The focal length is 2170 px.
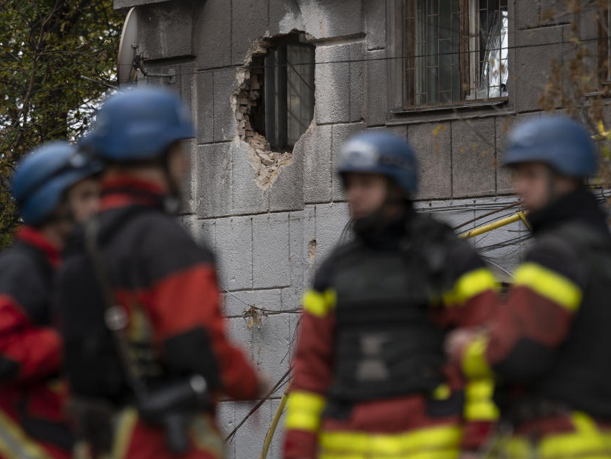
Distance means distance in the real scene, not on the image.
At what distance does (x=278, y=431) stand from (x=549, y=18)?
279 inches

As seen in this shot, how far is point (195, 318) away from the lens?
21.3ft

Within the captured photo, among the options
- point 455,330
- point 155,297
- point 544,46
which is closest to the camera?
point 155,297

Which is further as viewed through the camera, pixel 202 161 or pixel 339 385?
pixel 202 161

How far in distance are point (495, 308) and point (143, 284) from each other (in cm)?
166

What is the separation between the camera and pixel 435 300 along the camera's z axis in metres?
7.87

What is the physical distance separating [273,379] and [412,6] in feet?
12.4

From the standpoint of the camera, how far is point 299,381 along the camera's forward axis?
27.3 ft

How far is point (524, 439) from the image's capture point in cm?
713

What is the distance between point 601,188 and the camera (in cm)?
1633

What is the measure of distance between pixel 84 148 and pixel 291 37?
1346cm

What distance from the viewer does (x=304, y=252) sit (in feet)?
66.6

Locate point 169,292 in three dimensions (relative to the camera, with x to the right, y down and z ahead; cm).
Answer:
(-41, 19, 651)

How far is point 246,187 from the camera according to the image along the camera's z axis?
2103cm

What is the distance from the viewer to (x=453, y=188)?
63.0 ft

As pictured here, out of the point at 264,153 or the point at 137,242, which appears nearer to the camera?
the point at 137,242

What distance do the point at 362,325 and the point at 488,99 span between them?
37.7ft

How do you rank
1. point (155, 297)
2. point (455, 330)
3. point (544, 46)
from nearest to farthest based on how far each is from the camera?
1. point (155, 297)
2. point (455, 330)
3. point (544, 46)

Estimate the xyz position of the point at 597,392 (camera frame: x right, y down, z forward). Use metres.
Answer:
(0.94, 0.52, 6.93)

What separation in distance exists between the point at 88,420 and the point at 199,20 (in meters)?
15.2

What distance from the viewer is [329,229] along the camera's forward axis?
65.7ft

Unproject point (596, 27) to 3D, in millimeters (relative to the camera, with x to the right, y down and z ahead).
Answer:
(2448, -1697, 18235)

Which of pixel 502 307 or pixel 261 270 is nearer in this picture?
pixel 502 307
